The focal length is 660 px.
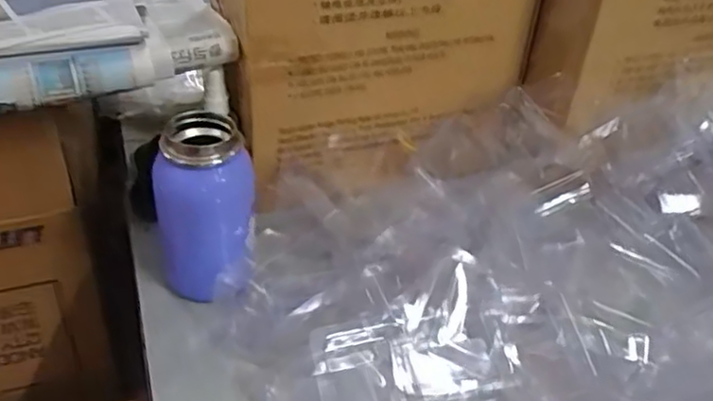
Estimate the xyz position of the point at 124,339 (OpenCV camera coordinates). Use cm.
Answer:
(-26.7, 16.0, 75.8)

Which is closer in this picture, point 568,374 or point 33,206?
point 568,374

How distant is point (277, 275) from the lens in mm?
541

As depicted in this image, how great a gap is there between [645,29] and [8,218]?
2.034 ft

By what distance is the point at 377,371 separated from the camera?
47.5 cm

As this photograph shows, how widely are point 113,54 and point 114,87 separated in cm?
2.6

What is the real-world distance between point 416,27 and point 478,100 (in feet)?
0.362

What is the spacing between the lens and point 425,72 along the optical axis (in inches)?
24.53

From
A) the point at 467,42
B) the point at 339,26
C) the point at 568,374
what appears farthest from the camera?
the point at 467,42

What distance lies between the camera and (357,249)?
22.08 inches

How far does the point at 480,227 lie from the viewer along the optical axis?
0.566 m

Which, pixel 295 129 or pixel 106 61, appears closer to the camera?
pixel 106 61

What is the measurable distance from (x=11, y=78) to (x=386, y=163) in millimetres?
334

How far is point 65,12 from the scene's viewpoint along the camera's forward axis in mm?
522

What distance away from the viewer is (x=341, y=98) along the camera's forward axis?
602mm

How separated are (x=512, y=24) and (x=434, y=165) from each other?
15.8 cm

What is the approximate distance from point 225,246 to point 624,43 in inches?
16.00

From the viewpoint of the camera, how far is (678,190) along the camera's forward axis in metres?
0.618

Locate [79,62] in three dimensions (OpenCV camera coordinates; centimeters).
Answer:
(-21.0, -10.4, 50.0)

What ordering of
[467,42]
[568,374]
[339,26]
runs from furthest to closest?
[467,42] → [339,26] → [568,374]

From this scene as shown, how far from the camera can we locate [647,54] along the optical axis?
2.065ft

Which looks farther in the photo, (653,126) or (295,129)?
(653,126)

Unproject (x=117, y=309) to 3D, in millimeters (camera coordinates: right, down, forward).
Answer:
(-263, 120, 727)
